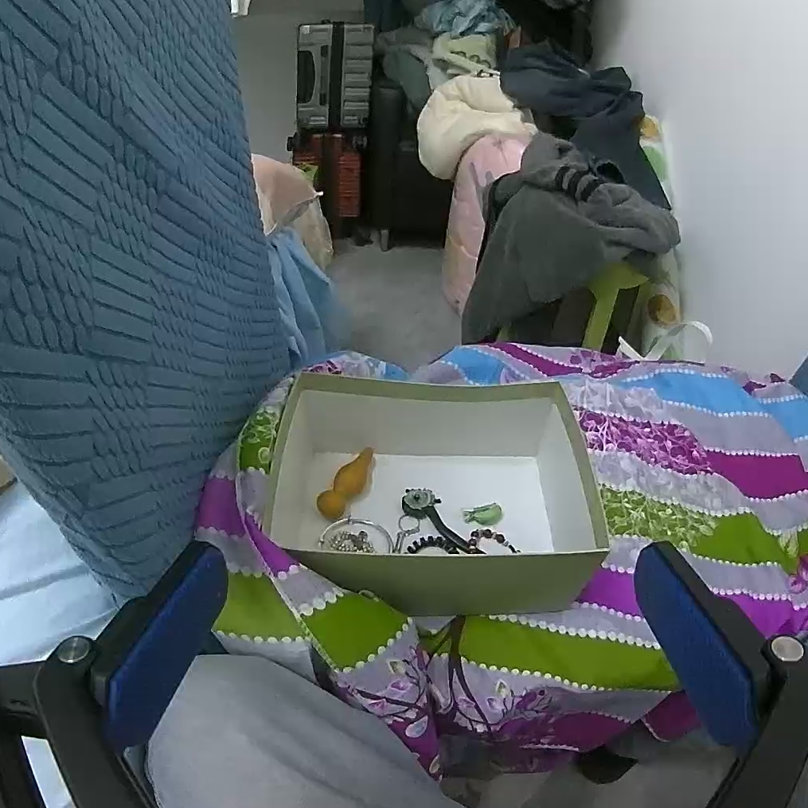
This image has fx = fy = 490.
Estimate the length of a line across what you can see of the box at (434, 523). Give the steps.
Real span ≈ 20.0 cm
Opposite edges: (431, 617), (439, 384)
Apparent span = √((439 - 431)² + (617 - 384)²) = 233 px
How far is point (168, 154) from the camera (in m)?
0.24
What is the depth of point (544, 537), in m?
0.44
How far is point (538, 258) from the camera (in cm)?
93.2
